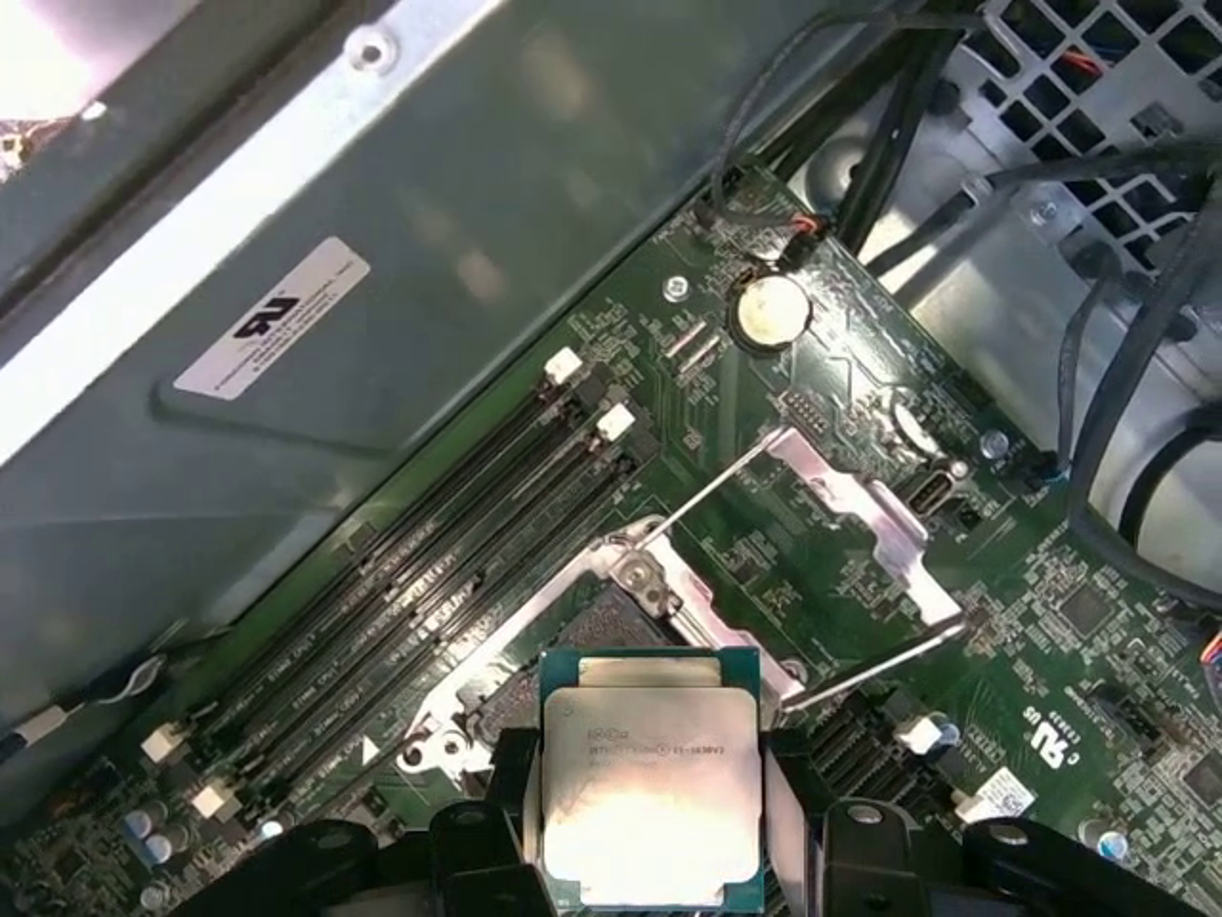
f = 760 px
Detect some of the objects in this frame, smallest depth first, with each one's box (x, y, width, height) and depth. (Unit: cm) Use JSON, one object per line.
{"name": "black cable", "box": [1067, 180, 155, 429], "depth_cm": 14.7}
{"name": "black cable", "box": [867, 141, 355, 136], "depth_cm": 18.1}
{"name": "green computer motherboard", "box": [4, 206, 1218, 711], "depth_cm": 21.2}
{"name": "black cable", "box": [1117, 403, 105, 145], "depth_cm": 22.2}
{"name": "black cable", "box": [836, 31, 128, 225], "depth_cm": 22.6}
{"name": "black cable", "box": [760, 34, 149, 147], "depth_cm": 23.3}

